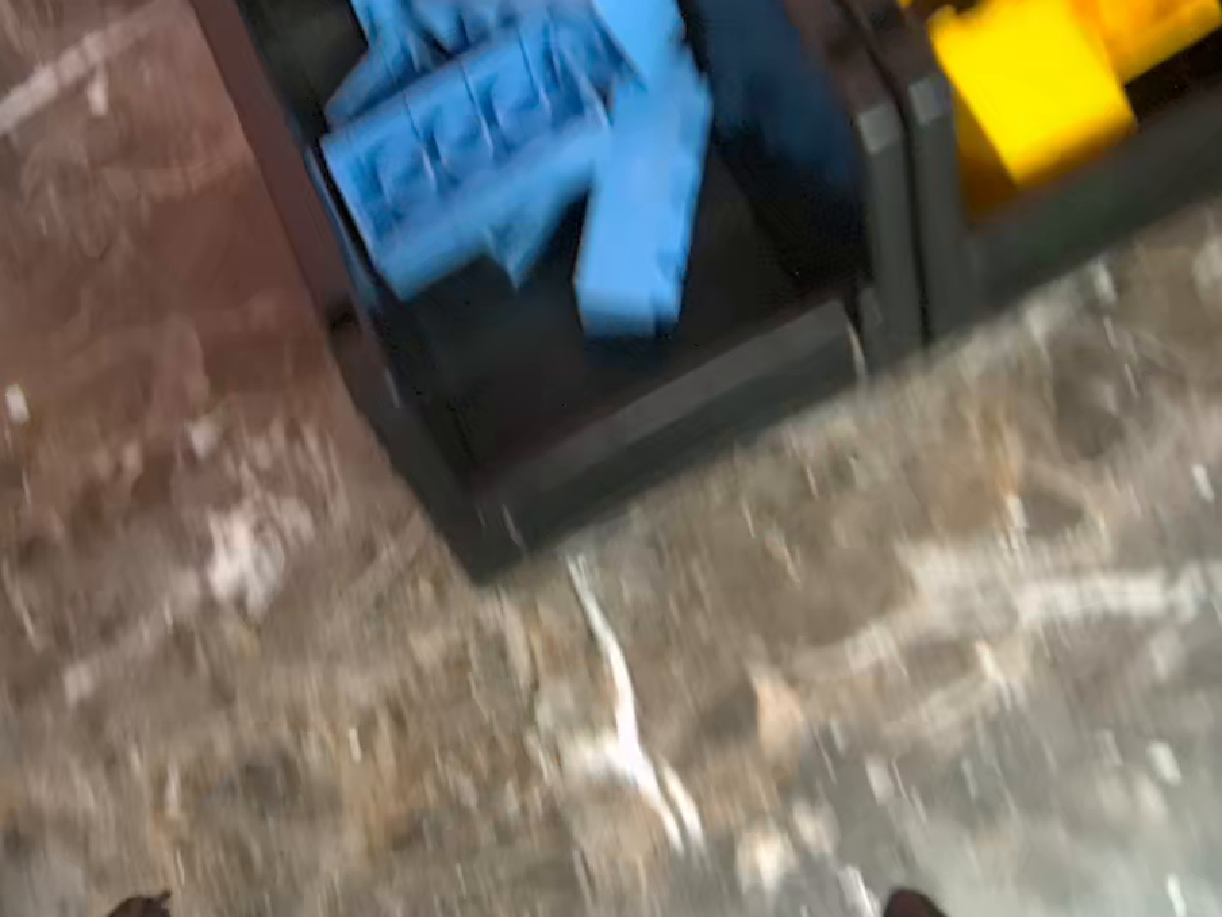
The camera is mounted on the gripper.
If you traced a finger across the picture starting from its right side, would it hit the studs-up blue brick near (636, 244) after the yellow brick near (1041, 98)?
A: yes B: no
A

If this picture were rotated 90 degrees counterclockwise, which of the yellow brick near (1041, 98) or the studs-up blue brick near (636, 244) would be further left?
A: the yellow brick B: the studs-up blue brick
A

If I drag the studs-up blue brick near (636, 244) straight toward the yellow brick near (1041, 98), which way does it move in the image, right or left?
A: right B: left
A

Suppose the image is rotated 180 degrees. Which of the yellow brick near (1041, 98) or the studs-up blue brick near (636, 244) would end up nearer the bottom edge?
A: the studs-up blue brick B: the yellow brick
B

